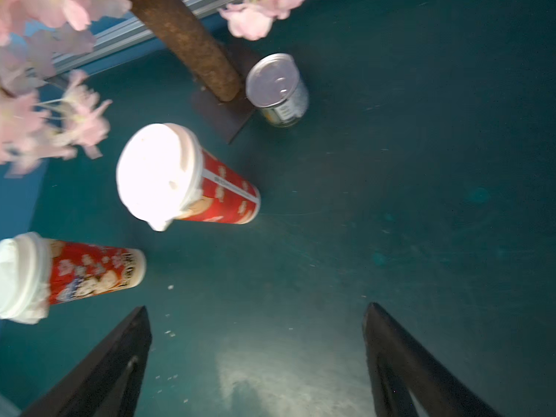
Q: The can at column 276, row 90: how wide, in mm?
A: 70 mm
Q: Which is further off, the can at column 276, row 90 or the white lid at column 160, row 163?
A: The can
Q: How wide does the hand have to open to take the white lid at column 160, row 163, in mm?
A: 96 mm
